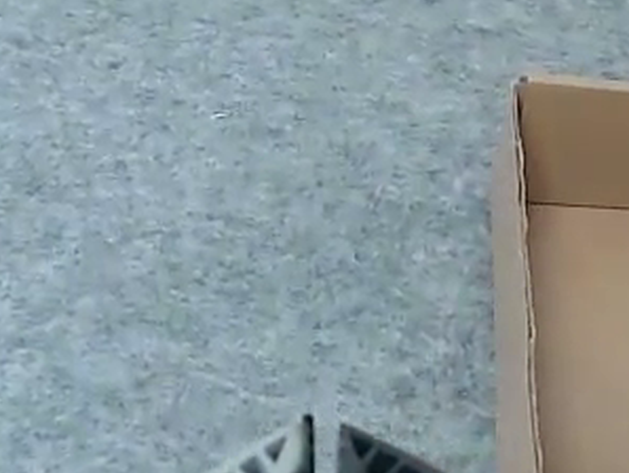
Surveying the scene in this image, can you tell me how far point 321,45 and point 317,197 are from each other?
84mm

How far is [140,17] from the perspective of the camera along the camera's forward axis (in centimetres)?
40.1

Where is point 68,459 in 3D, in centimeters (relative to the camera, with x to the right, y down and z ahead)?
(-6.7, 6.1, 26.8)

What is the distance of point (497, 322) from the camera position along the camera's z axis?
281mm

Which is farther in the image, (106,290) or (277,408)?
(106,290)

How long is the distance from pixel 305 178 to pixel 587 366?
120mm

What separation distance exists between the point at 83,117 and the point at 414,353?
0.509 feet

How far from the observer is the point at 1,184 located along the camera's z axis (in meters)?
0.338

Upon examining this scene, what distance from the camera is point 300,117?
362 mm

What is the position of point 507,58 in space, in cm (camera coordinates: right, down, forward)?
(7.9, -7.3, 39.0)

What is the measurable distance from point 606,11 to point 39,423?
28.9 cm

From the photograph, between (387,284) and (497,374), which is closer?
(497,374)

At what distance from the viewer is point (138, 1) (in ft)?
1.339

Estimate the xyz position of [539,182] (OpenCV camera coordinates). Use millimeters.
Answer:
(77, -19, 322)

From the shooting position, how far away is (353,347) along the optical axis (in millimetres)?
293

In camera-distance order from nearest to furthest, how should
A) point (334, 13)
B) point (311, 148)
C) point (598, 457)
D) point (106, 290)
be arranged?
point (598, 457) → point (106, 290) → point (311, 148) → point (334, 13)

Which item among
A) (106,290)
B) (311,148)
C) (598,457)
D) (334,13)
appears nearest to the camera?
(598,457)

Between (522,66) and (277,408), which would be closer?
(277,408)

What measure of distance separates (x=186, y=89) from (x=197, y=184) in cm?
5.1

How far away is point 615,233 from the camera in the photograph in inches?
12.69

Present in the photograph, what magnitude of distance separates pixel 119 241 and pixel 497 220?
0.404 ft

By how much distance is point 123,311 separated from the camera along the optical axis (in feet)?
0.990

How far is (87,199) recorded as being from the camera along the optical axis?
0.334 metres
